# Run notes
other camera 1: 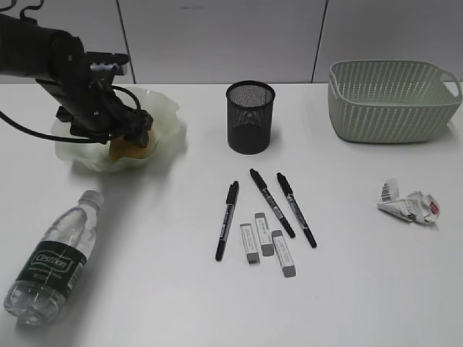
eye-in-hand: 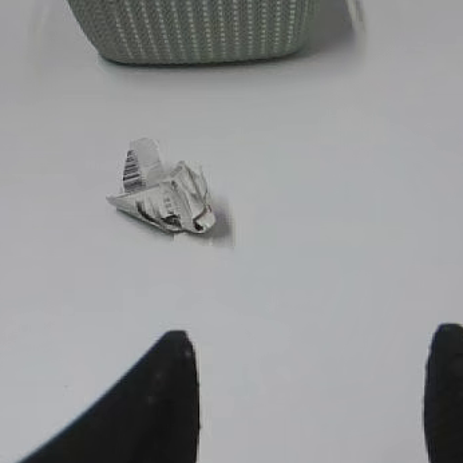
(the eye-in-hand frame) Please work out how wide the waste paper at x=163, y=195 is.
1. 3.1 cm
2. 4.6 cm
2.
